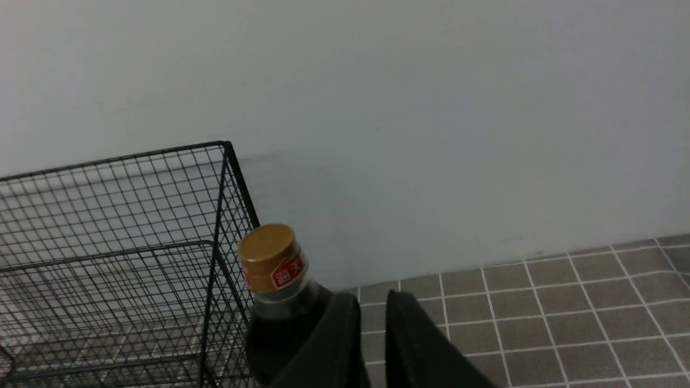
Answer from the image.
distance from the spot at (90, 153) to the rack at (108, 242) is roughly 11 cm
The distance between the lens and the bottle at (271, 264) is 26 cm.
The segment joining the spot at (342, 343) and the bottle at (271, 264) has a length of 17 cm.
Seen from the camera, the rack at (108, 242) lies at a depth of 56 cm.
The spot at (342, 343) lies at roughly 9 cm from the camera.
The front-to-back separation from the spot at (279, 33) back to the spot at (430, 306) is 11 cm.
